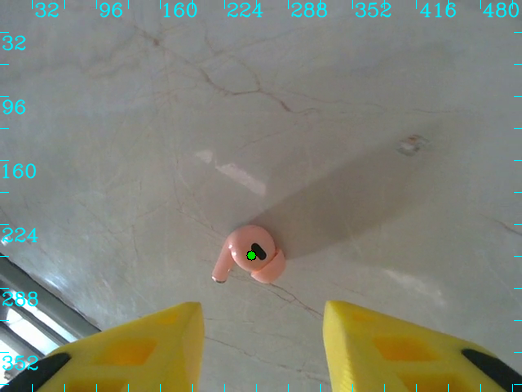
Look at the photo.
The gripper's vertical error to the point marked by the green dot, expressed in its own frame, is 0.008 m up.
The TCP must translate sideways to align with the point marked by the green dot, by 0.003 m left.
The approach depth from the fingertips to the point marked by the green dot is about 0.020 m.
